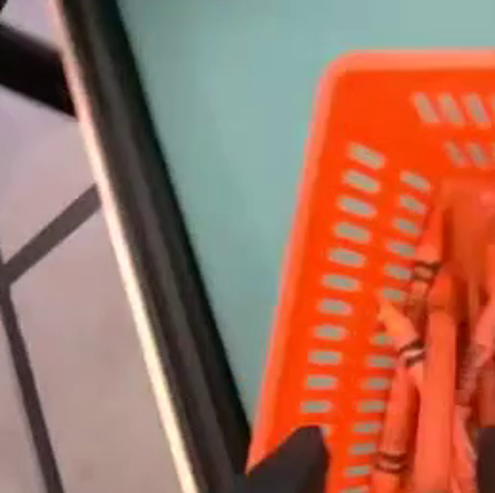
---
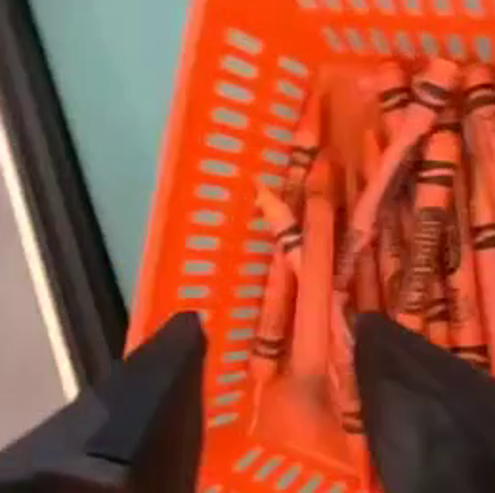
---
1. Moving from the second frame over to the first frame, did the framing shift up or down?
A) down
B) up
B)
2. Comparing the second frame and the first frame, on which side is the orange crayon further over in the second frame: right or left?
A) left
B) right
A)
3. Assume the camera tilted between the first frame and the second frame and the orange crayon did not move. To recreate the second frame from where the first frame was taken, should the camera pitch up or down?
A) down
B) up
A)
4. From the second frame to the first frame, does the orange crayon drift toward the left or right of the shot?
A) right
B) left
A)
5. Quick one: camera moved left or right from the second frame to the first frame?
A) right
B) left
B)
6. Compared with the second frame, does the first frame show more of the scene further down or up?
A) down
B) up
B)
